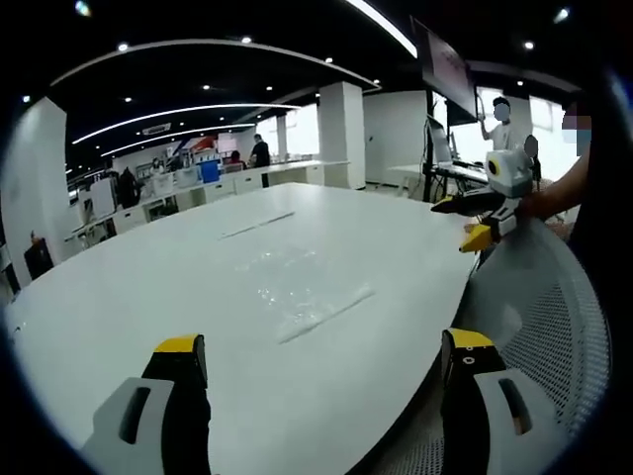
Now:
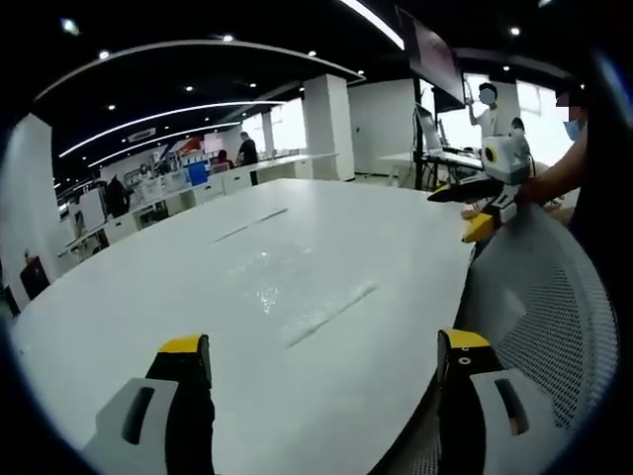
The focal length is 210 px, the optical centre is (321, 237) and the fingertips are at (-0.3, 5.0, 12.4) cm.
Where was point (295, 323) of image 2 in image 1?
[293, 321]
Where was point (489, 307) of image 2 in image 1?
[485, 319]
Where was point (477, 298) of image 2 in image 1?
[474, 308]
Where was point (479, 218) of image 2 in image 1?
[477, 228]
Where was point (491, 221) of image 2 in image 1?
[489, 232]
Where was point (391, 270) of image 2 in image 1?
[390, 277]
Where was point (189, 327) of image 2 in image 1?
[189, 322]
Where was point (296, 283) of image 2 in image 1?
[298, 283]
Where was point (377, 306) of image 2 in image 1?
[375, 310]
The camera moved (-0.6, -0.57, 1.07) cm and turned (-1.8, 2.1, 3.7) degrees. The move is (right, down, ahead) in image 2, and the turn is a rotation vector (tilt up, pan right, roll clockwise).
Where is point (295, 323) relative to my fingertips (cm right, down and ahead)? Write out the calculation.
In image 1: (293, 321)
Lens distortion: small
With the camera's turn undone = (293, 321) rotated by (1.8, -2.1, -3.7) degrees = (291, 316)
Disparity in y = 316 - 323 = -7 px, too small to triangulate
Depth ~ 26.8 cm
Right of the camera ~ -3.6 cm
Down from the camera ~ 11.7 cm
From the fingertips = (right, down, depth) - fingertips = (-3.6, 11.7, 26.8) - (-0.3, 5.0, 12.4) = (-3.3, 6.7, 14.4) cm
Would the fingertips close on that exact spot? no
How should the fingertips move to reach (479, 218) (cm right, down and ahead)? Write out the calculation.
In image 1: (477, 228)
Lens distortion: too large to triangulate
Depth ~ 21.3 cm
Right of the camera ~ 20.2 cm
Down from the camera ~ -2.5 cm
From the fingertips = (right, down, depth) - fingertips = (20.2, -2.5, 21.3) - (-0.3, 5.0, 12.4) = (20.5, -7.5, 8.9) cm
Would the fingertips close on that exact spot? no
